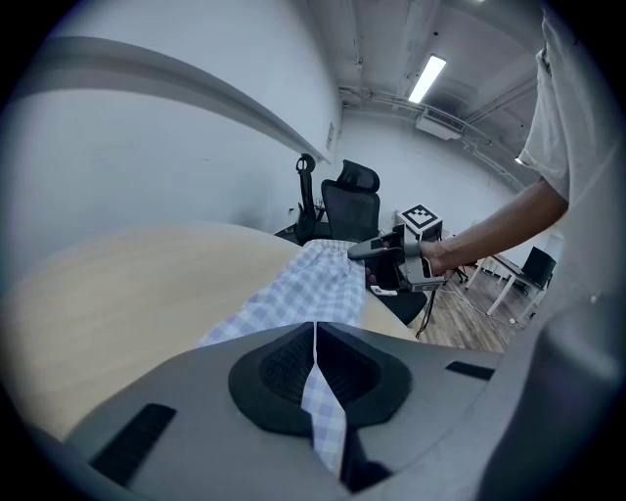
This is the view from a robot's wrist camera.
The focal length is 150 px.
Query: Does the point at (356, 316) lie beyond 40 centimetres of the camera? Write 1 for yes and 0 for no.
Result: 0
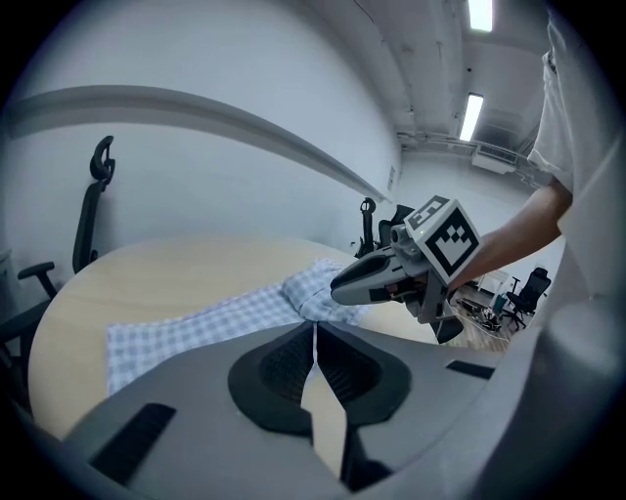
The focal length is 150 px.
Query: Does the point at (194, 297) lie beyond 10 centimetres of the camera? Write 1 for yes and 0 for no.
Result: 1
